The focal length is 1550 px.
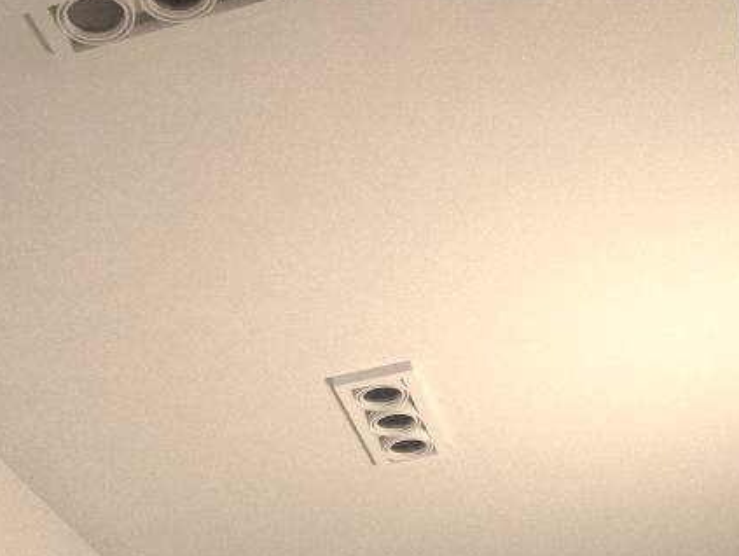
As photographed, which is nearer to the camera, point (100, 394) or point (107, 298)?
point (107, 298)

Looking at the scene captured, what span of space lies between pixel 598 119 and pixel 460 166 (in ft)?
1.20

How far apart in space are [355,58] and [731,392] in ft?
7.19

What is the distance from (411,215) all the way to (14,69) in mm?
1178

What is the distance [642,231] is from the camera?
4395 millimetres

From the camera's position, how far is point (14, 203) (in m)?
3.98

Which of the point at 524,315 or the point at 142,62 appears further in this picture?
the point at 524,315

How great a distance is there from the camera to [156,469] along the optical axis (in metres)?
5.29

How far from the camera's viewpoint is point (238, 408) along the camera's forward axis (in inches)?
197

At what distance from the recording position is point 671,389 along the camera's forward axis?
204 inches

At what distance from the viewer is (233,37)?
3.56 meters

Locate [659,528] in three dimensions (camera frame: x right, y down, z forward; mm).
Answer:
(1137, 988, 6138)

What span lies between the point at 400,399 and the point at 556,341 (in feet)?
1.74

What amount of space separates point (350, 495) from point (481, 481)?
48cm

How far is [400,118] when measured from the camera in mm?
3869

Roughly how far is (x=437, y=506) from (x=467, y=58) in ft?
8.07

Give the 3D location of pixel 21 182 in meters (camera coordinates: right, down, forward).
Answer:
(-0.88, -0.24, 3.91)

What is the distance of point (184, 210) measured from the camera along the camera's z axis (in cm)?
408

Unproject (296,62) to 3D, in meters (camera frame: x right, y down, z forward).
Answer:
(-0.17, -0.50, 3.66)

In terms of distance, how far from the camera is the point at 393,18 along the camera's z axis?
11.7ft

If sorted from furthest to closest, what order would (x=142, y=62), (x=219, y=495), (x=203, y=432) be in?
(x=219, y=495) > (x=203, y=432) > (x=142, y=62)

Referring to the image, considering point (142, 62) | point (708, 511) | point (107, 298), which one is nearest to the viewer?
point (142, 62)
